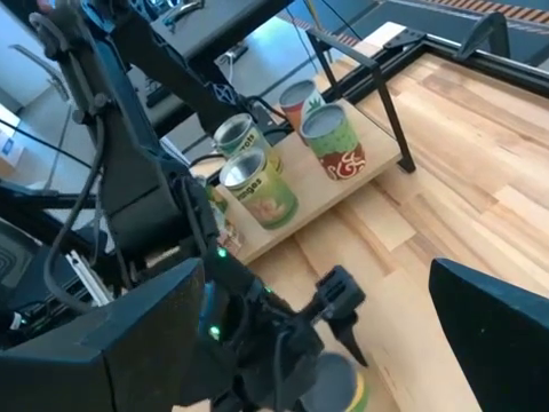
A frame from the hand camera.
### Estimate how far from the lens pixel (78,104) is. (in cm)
31.6 centimetres

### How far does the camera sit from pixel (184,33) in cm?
102.7 centimetres

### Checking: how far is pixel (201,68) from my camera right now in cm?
94.1 centimetres

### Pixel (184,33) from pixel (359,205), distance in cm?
77.6 centimetres

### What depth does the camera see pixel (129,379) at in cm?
6.7 centimetres

